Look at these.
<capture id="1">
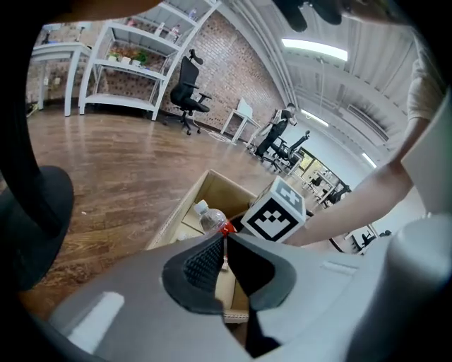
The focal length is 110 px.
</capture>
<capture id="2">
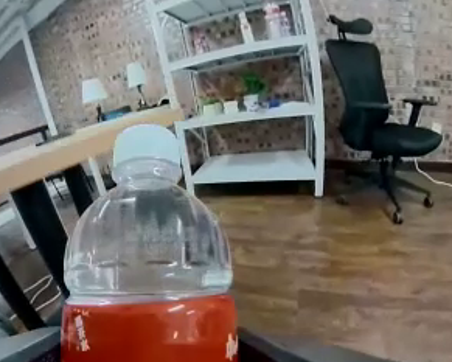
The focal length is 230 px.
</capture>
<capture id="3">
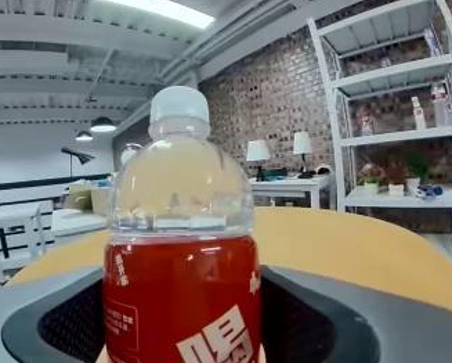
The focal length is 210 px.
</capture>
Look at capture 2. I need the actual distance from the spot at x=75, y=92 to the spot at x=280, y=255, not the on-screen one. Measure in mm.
~2928 mm
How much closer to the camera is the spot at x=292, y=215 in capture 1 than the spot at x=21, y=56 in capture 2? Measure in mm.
2298 mm
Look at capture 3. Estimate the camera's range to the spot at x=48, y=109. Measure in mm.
~4054 mm
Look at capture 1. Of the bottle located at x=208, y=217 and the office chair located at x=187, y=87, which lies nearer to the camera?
the bottle
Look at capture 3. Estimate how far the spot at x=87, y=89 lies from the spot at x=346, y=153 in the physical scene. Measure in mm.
~4564 mm
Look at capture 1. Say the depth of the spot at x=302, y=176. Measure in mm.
~4500 mm
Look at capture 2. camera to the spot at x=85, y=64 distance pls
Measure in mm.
~2318 mm
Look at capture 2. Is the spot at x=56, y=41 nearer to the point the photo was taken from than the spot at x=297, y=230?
no
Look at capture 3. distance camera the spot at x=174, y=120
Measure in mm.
~93 mm
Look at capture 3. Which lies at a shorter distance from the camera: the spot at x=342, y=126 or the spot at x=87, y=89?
the spot at x=342, y=126
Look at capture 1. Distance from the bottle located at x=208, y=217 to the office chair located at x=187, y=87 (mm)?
~1614 mm
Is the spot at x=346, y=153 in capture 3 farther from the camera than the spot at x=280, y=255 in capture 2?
yes
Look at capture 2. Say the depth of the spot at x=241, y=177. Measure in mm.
~1732 mm
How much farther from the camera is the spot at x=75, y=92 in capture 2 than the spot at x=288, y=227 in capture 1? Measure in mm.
2343 mm
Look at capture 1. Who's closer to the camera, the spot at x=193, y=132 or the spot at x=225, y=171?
the spot at x=225, y=171
